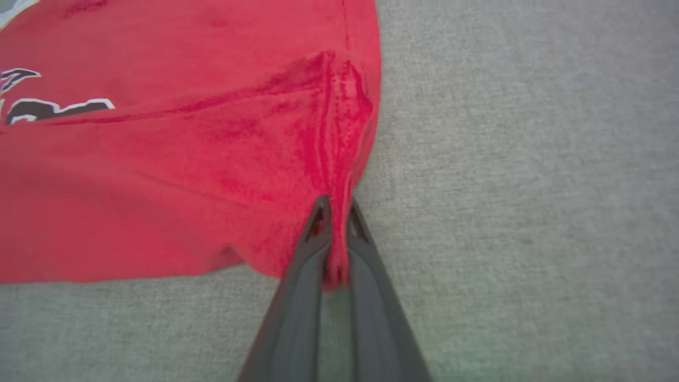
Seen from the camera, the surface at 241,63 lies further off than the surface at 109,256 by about 3.0 centimetres.
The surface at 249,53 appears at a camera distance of 13.5 centimetres.
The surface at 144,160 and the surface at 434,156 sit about 12.7 centimetres from each other.
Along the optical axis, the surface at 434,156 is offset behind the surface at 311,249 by 2.6 centimetres.
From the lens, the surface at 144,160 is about 11.5 centimetres away.
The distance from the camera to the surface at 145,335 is 9.2 centimetres.
